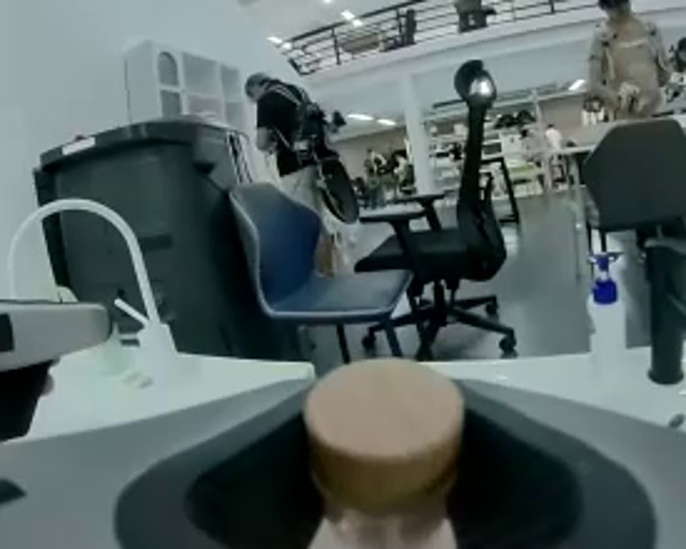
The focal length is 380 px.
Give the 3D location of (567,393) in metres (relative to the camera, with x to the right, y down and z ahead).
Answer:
(0.267, 0.156, 0.414)

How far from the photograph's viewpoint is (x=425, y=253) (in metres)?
1.317

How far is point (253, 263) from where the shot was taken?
105.5 cm

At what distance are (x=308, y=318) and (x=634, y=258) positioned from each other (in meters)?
1.894

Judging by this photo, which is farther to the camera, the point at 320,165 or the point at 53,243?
the point at 320,165

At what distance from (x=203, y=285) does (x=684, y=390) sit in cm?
102.6

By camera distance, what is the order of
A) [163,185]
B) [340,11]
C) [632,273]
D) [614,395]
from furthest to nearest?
[340,11] > [632,273] > [163,185] > [614,395]

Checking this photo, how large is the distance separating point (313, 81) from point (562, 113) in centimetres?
384.7

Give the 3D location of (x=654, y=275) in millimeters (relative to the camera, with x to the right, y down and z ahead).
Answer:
(347, 17, 343)

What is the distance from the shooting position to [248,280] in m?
1.151

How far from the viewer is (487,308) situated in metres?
1.702

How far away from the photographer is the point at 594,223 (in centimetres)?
126.2

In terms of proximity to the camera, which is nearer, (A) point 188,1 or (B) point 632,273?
(B) point 632,273

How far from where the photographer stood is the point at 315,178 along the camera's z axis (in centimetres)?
231.3

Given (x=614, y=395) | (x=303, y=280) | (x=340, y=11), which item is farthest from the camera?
(x=340, y=11)

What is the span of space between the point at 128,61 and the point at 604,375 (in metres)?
2.742

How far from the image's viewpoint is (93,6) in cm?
169.4

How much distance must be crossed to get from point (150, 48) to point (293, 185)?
4.109ft

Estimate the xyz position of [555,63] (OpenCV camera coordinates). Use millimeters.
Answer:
(3026, -2924, 4251)

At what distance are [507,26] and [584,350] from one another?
16.162 feet

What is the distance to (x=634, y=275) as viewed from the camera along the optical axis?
159.2cm

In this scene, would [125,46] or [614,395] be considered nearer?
[614,395]

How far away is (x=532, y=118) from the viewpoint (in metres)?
4.643
